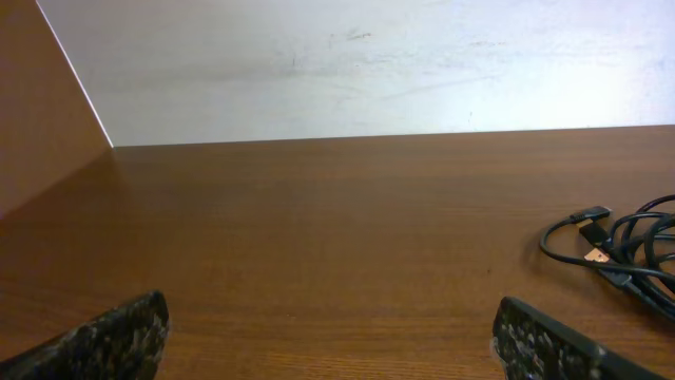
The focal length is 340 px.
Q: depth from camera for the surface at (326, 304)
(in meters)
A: Approx. 0.314 meters.
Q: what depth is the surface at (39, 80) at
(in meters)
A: Approx. 0.569 meters.
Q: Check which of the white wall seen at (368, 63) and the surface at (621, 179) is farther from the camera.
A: The white wall seen at (368, 63).
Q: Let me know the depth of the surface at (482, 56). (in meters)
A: Approx. 0.540 meters.
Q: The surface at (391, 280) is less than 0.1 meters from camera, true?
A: Nope.
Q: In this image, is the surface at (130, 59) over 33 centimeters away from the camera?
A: Yep.
